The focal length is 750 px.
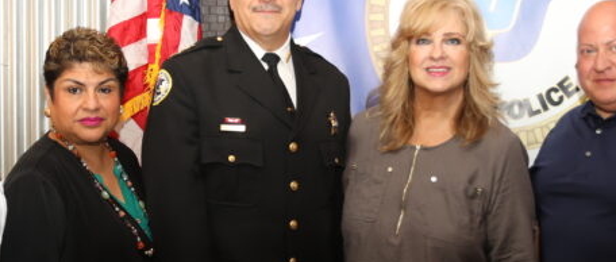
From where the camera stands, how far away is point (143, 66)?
113 inches

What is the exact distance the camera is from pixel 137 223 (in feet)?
6.94

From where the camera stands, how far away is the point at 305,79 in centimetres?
234

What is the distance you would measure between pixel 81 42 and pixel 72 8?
3.29 feet

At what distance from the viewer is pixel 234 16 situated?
7.81ft

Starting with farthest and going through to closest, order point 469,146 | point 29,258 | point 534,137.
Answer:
point 534,137 → point 469,146 → point 29,258

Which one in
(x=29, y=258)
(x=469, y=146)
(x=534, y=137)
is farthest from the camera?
(x=534, y=137)

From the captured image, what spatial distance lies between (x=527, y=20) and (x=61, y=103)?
188 cm

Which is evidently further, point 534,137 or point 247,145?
point 534,137

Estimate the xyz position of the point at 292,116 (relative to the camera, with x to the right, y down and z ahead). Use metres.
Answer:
(-0.05, -0.04, 2.23)

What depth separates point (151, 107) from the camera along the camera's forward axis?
2233 millimetres

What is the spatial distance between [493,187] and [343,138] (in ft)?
1.63

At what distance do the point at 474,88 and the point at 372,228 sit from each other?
49cm

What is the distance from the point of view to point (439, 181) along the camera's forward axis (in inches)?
81.3

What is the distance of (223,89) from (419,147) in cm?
60

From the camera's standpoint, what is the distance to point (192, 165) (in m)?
2.13

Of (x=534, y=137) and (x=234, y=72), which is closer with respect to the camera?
(x=234, y=72)

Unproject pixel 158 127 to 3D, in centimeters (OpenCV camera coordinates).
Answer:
(-44, -1, 217)

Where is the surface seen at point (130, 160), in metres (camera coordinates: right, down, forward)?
(-0.55, 0.09, 2.29)

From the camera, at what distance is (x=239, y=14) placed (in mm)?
2333

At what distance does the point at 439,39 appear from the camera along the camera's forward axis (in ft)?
7.12

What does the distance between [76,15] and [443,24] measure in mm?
1567

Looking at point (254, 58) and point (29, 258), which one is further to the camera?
point (254, 58)
